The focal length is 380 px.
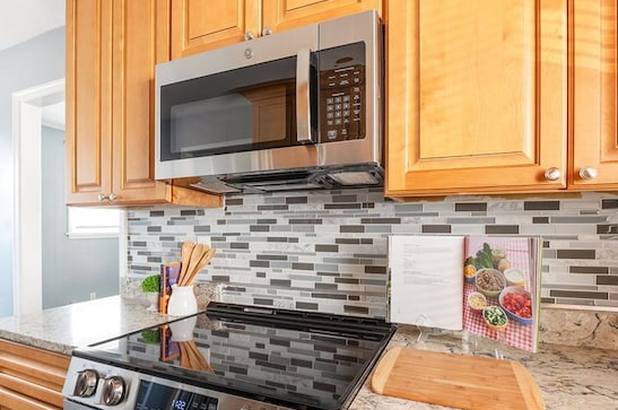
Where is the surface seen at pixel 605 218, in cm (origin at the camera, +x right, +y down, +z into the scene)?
(87, 4, 116)

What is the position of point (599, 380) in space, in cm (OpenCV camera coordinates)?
(69, 42, 93)

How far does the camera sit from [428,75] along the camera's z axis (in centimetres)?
106

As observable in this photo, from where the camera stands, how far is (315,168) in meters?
1.14

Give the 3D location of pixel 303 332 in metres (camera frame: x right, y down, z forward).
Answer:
(-0.02, 0.45, 1.36)

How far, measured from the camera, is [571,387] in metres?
0.89

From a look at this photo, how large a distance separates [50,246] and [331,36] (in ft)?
13.1

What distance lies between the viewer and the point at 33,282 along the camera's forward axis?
8.62 ft

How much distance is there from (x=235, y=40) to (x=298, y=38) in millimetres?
295

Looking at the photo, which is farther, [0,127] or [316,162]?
[0,127]

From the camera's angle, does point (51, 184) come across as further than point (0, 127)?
Yes

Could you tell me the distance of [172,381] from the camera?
37.4 inches

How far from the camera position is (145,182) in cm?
149

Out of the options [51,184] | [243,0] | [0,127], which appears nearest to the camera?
[243,0]

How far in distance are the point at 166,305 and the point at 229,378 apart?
773 mm

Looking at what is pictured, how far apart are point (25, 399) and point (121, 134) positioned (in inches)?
39.8

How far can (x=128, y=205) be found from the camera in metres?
1.59

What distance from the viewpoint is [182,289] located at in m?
1.57

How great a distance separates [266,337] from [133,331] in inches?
18.4

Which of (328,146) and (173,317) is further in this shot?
(173,317)

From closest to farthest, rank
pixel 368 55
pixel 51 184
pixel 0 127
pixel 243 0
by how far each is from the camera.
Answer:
pixel 368 55, pixel 243 0, pixel 0 127, pixel 51 184

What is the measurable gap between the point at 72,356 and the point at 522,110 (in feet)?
4.72

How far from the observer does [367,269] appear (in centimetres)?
143
